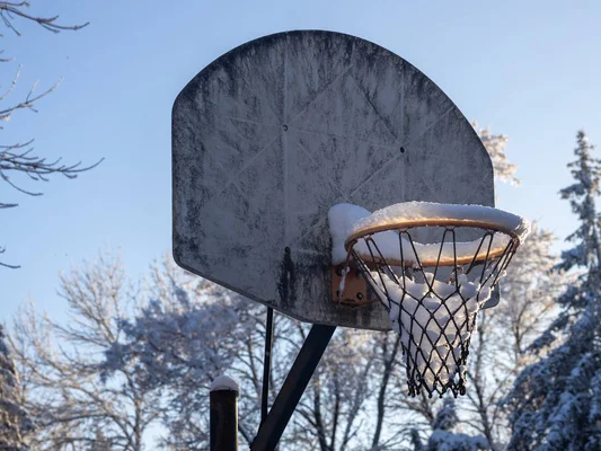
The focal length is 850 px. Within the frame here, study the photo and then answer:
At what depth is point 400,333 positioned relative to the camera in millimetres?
4127

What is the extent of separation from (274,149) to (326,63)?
67 centimetres

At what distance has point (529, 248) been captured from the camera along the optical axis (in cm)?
1978

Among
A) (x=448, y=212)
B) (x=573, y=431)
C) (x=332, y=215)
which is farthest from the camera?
(x=573, y=431)

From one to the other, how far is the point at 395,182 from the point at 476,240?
0.85 m

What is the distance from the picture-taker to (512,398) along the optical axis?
14533 millimetres

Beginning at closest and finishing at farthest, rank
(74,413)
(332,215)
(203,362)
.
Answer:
(332,215) → (203,362) → (74,413)

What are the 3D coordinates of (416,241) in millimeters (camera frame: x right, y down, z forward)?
(587, 83, 4276)

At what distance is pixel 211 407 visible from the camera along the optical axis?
13.8ft

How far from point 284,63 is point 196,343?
1199cm

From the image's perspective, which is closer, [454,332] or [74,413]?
[454,332]

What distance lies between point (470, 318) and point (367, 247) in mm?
614

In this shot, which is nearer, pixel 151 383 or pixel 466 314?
pixel 466 314

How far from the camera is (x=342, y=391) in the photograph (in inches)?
672

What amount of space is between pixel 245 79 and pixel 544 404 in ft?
36.2

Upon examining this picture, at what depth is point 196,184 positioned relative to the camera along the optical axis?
14.0ft

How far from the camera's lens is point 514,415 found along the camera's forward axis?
14431mm

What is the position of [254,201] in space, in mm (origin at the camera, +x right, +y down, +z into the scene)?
(-244, -128, 4456)

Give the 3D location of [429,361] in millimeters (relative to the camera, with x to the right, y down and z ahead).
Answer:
(605, 639, 3981)

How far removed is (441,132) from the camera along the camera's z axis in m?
5.21

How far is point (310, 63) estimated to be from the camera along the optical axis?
15.9ft

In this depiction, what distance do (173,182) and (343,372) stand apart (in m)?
13.4

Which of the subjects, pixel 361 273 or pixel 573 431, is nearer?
pixel 361 273
